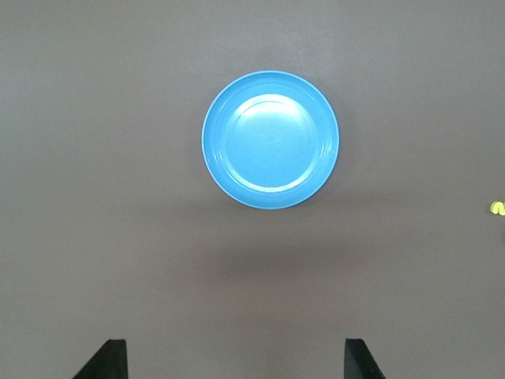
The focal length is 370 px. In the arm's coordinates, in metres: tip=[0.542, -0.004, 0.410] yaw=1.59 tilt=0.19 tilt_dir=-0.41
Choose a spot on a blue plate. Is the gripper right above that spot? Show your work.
Blue plate: at (271, 137)
Going straight down, the gripper lands at: (274, 179)
Error right in the image ≈ -0.004 m
Error up in the image ≈ 0.062 m
Image right, in the arm's axes = (cos(yaw), sin(yaw)) = (cos(1.59), sin(1.59)) = (-0.019, 1.000)
Image up, in the arm's axes = (-sin(yaw), cos(yaw)) = (-1.000, -0.019)
Move = error right × image right + error up × image up = -0.004 × (-0.019, 1.000) + 0.062 × (-1.000, -0.019) = (-0.062, -0.005) m
New position = tip + move = (0.542, -0.004) + (-0.062, -0.005) = (0.480, -0.009) m
Distance to move = √((-0.062)² + (-0.005)²) = 0.062 m
Lined up (within 0.02 m)? 0.062 ≥ 0.02, so no
